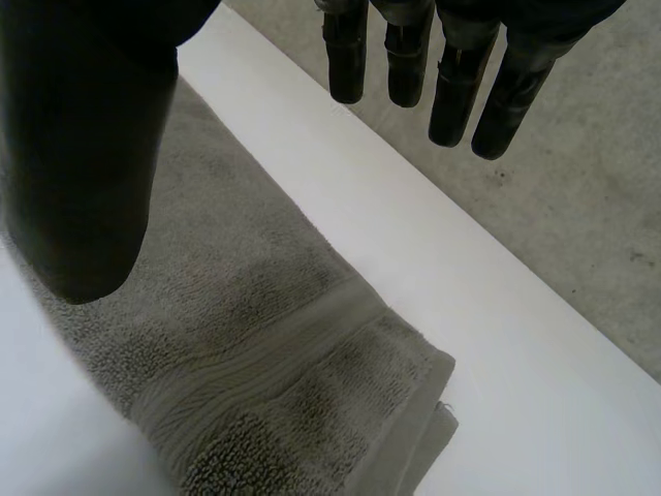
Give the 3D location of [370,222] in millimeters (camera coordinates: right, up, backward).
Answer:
(46, 23, -436)

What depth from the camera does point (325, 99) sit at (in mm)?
682

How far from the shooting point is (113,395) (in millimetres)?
179

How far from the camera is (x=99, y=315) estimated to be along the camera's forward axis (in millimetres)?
200

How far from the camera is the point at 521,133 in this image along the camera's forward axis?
0.574 metres

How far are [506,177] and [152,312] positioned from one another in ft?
1.778

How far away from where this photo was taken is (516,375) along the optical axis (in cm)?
36.6

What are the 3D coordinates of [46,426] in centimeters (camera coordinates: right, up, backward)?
(-11.2, -7.3, -16.1)

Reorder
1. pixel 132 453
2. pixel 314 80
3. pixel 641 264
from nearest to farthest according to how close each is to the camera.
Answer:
pixel 132 453, pixel 641 264, pixel 314 80

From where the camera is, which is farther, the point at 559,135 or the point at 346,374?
the point at 559,135

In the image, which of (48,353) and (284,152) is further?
(284,152)

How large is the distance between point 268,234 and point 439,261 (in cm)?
22.8

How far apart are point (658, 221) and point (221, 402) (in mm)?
577

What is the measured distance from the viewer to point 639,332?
1.799 feet

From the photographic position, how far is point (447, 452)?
0.846ft

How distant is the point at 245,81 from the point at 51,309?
1.428 ft

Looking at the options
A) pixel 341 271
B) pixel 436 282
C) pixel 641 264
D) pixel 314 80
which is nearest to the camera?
pixel 341 271

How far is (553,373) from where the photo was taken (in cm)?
40.7

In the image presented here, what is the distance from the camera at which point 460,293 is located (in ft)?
1.397

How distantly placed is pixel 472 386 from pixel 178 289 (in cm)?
23.4

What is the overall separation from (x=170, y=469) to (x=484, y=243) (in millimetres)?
517

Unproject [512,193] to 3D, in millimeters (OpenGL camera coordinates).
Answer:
(274, 75, -598)

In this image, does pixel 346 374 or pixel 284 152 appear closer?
pixel 346 374
